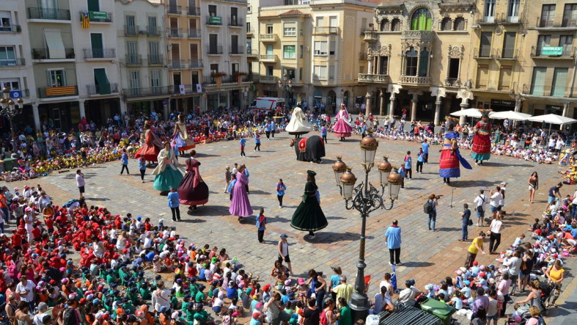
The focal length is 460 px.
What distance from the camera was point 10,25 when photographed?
31.4 metres

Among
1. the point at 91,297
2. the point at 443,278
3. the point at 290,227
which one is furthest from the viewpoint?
the point at 290,227

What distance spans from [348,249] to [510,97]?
99.2 feet

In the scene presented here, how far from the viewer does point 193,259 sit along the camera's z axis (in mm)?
14758

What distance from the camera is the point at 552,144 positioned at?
31.3 m

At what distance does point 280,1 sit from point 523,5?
98.1ft

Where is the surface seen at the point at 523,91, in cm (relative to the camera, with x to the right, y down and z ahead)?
(1932, -584, 3809)

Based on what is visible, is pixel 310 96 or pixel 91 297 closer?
pixel 91 297

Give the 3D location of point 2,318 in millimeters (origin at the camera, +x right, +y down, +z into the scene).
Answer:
(-7392, 4035, 11984)

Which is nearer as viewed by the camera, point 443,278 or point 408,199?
point 443,278

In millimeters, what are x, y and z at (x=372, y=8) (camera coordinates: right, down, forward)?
(9430, -17195, 51875)

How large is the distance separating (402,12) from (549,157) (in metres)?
21.3

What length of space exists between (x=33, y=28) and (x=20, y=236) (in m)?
22.9

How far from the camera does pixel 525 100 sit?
38.6m

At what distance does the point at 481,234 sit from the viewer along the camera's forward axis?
14602 millimetres

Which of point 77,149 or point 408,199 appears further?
point 77,149

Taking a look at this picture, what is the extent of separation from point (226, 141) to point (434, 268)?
23.0 metres

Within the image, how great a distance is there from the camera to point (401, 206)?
20.6 meters

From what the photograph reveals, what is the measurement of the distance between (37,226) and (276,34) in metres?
40.7

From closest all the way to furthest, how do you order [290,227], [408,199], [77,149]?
[290,227] → [408,199] → [77,149]

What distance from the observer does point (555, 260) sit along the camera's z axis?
13977mm

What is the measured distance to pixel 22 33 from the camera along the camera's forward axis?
32.2 metres

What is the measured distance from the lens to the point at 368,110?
49.0 m
